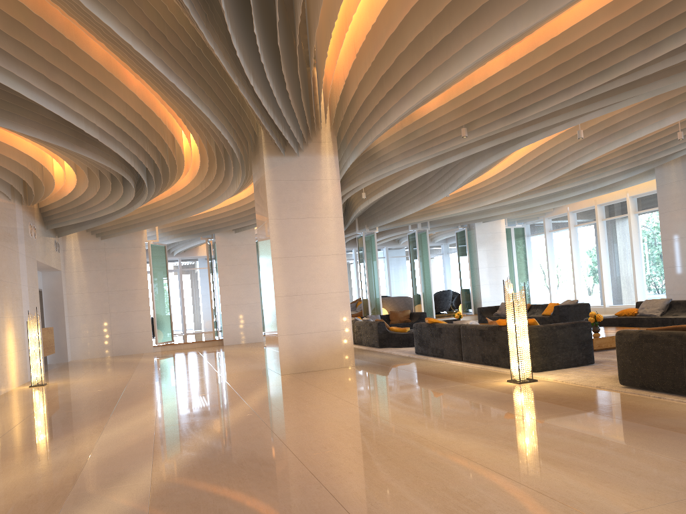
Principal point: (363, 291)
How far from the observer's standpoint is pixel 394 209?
18.1 m

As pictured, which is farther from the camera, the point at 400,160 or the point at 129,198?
the point at 129,198

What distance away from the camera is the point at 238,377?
9611mm

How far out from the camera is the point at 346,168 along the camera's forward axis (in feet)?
36.1

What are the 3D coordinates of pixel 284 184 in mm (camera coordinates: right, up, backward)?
(-1282, 1731, -9614)

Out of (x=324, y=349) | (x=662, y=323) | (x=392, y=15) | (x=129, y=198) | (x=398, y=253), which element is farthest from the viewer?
(x=398, y=253)

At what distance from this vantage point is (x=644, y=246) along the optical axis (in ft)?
57.7

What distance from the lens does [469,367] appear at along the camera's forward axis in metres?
8.59

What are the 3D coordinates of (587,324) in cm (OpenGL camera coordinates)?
(288, -43, -764)

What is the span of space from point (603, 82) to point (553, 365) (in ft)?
11.6

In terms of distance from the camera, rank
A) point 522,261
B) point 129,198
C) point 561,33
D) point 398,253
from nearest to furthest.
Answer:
1. point 561,33
2. point 129,198
3. point 522,261
4. point 398,253

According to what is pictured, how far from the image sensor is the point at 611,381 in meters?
6.30

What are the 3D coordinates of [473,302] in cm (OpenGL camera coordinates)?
(410, -43, -2206)

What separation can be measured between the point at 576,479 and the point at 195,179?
11.3 meters

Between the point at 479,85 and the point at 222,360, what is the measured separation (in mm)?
8094

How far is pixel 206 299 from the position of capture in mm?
25891

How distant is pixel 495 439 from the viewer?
14.3ft

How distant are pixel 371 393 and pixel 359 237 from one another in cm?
1454

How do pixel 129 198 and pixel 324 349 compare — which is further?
pixel 129 198

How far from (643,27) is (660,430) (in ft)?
14.4

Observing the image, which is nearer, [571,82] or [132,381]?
[571,82]

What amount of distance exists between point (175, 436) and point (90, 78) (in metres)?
4.28

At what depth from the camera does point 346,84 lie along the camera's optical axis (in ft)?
27.3
